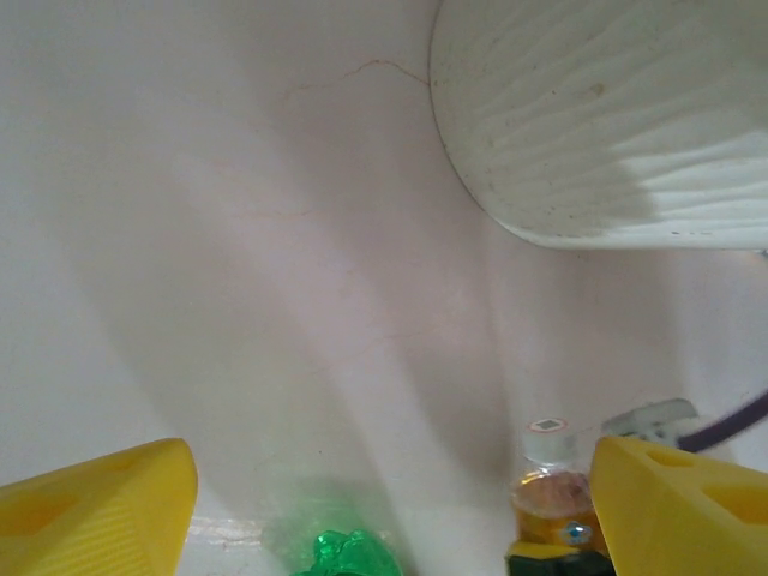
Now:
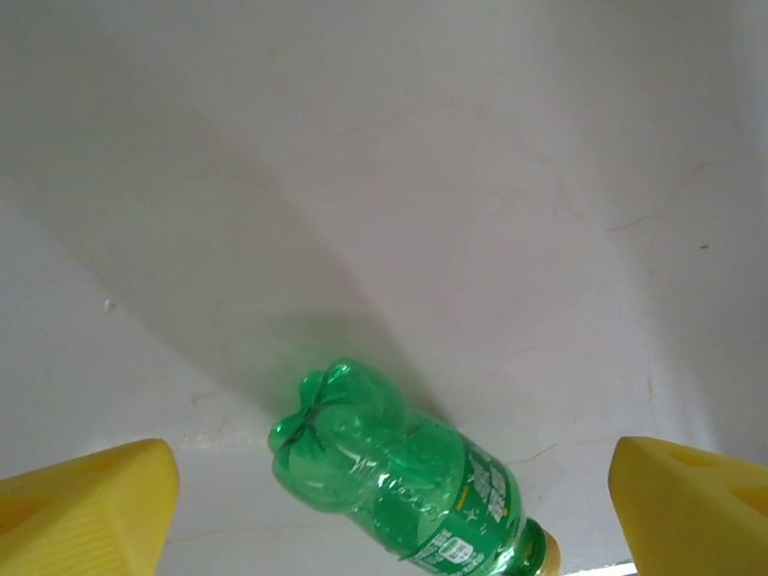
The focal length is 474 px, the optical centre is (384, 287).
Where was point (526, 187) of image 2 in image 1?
[512, 397]
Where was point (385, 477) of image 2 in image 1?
out of view
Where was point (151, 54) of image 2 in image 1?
[260, 268]
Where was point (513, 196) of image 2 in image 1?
[501, 403]
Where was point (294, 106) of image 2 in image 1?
[355, 318]
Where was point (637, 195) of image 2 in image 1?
[593, 411]
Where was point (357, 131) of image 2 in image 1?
[396, 342]
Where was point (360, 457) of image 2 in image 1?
out of view
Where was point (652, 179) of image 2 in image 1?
[605, 400]
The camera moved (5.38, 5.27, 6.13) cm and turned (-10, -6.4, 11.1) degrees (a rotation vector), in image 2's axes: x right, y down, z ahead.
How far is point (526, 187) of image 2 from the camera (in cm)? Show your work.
Match in image 1: (512, 397)
Lens distortion: small
Corrected for the turn = (512, 397) rotated by (10, 6.4, -11.1) degrees = (579, 283)
Disparity in y = 283 - 187 = 96 px
Pixels from centre = 283 - 287 = -4 px
Depth = (focal length * move down - pixels from centre * move ahead) / disparity = (474 * 5.27 - (-4) * 6.13) / 96 = (2497.98 - (-24.52)) / 96 = 2522.5 / 96 = 26.3 cm
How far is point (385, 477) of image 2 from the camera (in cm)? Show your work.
Match in image 1: out of view, so can't triangulate
Depth by eye: about 18.9 cm
